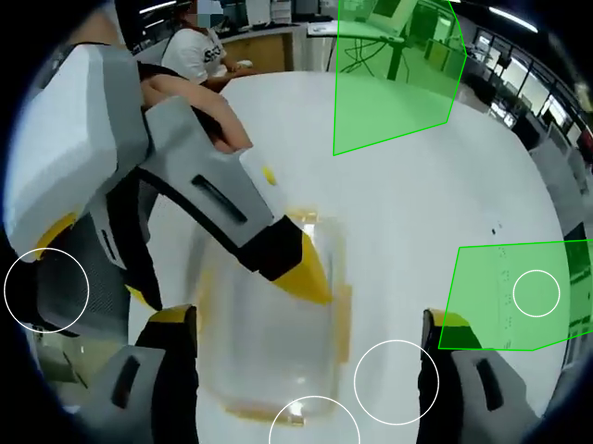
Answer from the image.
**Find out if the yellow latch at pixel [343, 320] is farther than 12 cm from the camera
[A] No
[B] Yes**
[B] Yes

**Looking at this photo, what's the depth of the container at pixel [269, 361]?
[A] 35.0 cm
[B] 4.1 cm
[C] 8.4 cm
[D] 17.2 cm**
[D] 17.2 cm

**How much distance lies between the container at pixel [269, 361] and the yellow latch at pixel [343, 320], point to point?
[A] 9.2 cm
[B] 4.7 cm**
[A] 9.2 cm

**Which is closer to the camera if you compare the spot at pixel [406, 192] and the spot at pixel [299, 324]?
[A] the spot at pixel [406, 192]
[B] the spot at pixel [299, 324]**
[B] the spot at pixel [299, 324]

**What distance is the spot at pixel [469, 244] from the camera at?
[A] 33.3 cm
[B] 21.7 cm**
[B] 21.7 cm

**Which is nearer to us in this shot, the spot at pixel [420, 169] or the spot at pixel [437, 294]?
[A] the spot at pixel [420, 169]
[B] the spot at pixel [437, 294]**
[B] the spot at pixel [437, 294]

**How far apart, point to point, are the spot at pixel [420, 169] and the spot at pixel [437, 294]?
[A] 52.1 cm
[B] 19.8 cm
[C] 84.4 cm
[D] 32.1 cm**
[B] 19.8 cm

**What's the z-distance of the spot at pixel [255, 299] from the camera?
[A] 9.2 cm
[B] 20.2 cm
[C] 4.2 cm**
[B] 20.2 cm

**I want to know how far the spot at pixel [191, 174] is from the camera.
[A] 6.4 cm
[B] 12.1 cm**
[A] 6.4 cm

